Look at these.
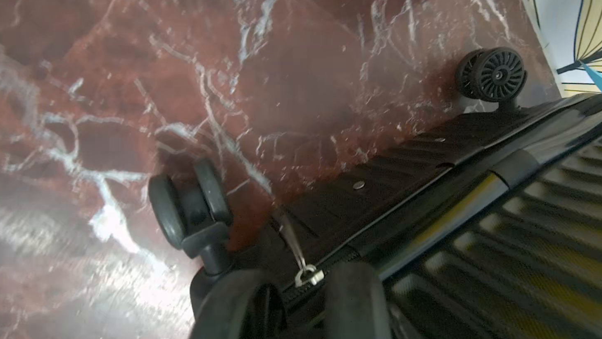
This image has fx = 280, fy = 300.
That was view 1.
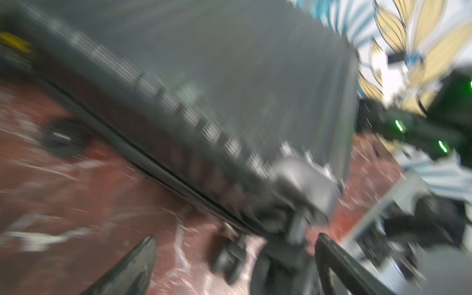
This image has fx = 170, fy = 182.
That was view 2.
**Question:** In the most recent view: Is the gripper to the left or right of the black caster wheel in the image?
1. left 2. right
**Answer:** 2.

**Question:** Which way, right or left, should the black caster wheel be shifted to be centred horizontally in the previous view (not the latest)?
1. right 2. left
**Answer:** 2.

